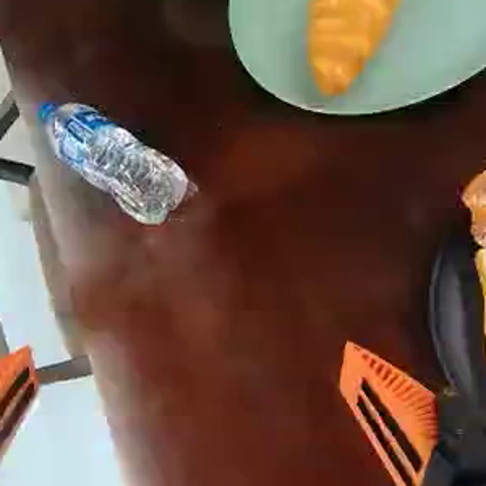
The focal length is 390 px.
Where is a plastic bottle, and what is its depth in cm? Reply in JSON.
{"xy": [144, 180], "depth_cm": 34.6}
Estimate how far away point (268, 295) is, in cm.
34.0
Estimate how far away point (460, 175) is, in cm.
29.2
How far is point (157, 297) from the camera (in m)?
0.383
